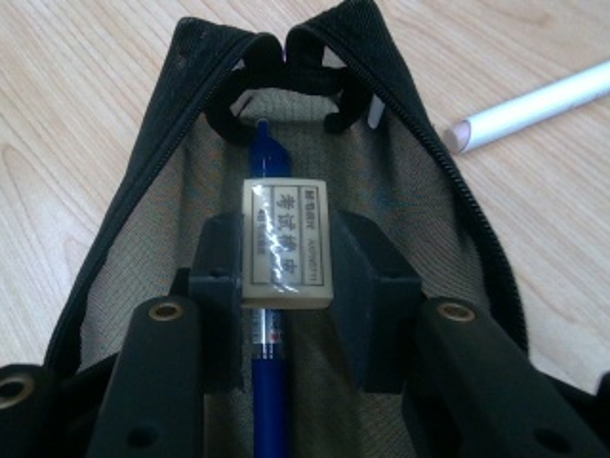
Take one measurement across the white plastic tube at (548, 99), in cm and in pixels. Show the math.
Real span ≈ 1.2 cm
Edge pixels: (544, 87), (555, 115)
Span in the image = √((555 − 544)² + (115 − 87)²) = 30 px
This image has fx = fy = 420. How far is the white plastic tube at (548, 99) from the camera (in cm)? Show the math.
Distance from the camera = focal length × real span ÷ span in the image = 420 × 1.2 ÷ 30 = 16.8 cm
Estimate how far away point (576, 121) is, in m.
0.167
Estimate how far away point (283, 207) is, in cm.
9.9
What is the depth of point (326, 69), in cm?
15.1
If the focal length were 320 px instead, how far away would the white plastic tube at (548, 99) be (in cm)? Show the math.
Distance from the camera = focal length × real span ÷ span in the image = 320 × 1.2 ÷ 30 = 12.8 cm
